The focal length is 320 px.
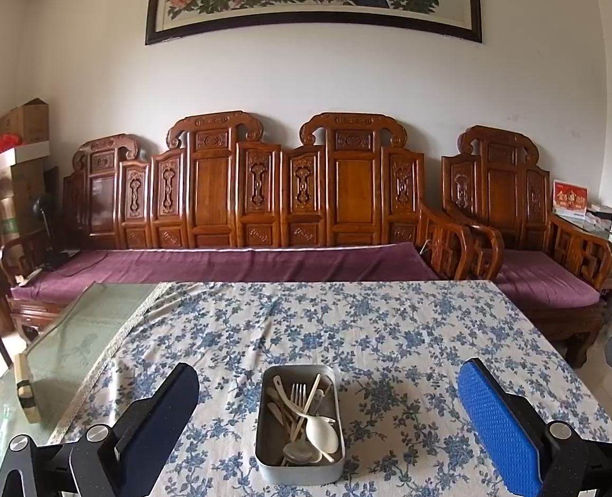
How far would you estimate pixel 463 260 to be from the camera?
1.01m

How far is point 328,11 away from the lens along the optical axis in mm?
1322

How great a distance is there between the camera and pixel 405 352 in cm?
64.1

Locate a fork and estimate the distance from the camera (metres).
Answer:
(298, 397), 0.502 metres

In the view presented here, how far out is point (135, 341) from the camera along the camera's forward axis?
677 millimetres

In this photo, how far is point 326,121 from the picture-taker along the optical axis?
149.5 centimetres

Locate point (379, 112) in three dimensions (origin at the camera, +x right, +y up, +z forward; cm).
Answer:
(35.8, 68.9, 150.5)

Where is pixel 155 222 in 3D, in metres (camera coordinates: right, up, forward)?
(-0.811, 0.147, 1.608)

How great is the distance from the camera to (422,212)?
4.878ft

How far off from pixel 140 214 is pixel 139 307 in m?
0.96

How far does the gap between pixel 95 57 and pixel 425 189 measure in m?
2.11

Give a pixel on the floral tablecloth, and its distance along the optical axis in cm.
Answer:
(383, 336), 69.6 cm

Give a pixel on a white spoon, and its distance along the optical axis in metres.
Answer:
(321, 432), 0.406 metres

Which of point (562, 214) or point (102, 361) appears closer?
point (102, 361)

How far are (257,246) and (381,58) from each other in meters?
1.15

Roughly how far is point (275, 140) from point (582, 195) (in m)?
1.83

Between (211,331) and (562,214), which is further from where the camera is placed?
(562,214)

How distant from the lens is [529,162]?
145.5 centimetres

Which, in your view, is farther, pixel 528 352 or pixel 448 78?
pixel 448 78

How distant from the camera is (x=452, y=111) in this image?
1.47 metres
